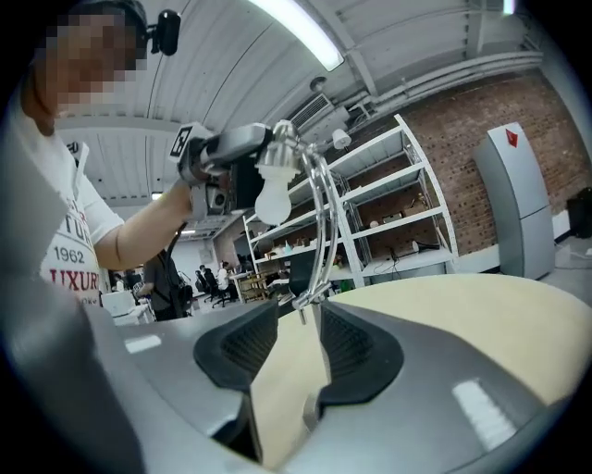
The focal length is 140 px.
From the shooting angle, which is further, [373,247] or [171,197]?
[373,247]

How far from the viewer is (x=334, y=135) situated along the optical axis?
4.518 feet

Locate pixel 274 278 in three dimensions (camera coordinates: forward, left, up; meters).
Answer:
(2.548, 0.466, -0.816)

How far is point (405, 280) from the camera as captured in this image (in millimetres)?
571

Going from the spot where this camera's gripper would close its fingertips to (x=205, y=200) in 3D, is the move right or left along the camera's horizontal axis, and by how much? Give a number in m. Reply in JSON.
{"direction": "left", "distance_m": 0.122}

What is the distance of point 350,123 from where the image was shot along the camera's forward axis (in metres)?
1.677

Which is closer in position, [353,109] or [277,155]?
[277,155]

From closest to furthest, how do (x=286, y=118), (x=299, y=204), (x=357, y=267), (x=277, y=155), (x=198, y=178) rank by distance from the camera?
(x=277, y=155) < (x=198, y=178) < (x=357, y=267) < (x=286, y=118) < (x=299, y=204)

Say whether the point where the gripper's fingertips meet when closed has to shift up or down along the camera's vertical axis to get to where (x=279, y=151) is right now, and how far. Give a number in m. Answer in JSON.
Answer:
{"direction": "up", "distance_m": 0.142}

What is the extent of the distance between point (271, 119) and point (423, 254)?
2.505 m

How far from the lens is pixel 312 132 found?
5.579ft

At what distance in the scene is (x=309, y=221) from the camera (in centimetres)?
231.4

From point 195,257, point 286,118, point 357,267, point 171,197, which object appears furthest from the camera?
point 195,257

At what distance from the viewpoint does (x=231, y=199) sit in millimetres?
210

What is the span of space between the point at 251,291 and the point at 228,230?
3.019 metres

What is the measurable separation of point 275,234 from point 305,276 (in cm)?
123.0

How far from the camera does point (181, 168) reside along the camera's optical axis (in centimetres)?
14.6

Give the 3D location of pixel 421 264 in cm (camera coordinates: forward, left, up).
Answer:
(98.4, -108.3, -25.8)

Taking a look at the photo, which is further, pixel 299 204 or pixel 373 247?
pixel 299 204

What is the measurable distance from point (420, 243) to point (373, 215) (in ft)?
2.406

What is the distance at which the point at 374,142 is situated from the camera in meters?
1.129

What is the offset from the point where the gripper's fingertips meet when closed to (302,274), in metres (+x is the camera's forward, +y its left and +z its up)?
(1.466, -0.043, -0.402)

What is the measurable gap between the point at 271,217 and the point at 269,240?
3.049 m

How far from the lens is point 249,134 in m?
0.121

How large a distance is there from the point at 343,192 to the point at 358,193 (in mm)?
602

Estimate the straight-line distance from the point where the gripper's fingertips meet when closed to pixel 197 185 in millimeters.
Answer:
196

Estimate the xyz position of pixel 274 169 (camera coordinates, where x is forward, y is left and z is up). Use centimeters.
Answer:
(14.4, 2.7, 7.2)
